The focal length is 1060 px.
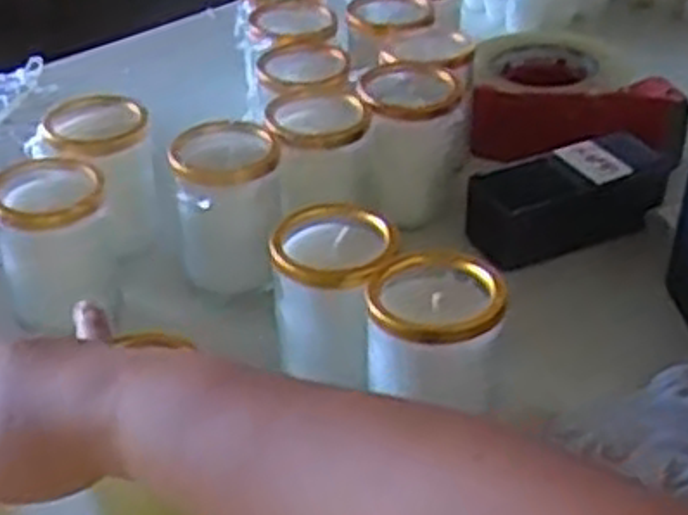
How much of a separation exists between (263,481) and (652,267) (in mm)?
464

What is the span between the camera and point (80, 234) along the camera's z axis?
24.20 inches

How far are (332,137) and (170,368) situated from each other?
1.010 ft

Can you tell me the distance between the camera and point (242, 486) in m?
0.353

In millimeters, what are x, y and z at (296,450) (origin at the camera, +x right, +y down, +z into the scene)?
(-16, 63, 349)

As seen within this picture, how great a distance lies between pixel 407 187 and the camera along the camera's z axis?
2.371 ft

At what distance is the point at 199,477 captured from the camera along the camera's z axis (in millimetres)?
362

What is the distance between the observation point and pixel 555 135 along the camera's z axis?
76.3 centimetres

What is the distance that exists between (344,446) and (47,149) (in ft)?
1.316

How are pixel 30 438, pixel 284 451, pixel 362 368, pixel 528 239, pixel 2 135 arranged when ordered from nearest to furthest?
1. pixel 284 451
2. pixel 30 438
3. pixel 362 368
4. pixel 528 239
5. pixel 2 135

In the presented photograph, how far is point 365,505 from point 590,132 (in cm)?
48.3

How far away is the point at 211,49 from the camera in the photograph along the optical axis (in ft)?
3.241

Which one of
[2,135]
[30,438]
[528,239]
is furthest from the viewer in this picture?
[2,135]

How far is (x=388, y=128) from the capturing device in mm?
692

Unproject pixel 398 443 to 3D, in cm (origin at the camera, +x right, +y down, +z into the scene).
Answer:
(1.7, 5.8, 33.1)

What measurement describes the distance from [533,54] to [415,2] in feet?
0.368

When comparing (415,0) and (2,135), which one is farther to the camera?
(415,0)

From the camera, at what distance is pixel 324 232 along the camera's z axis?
1.904ft

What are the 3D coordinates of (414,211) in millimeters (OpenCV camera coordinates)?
(49, -32, 744)

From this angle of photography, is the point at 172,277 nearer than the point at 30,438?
No

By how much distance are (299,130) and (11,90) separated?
0.266m

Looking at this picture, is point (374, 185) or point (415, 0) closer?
point (374, 185)

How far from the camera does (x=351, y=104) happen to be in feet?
2.300
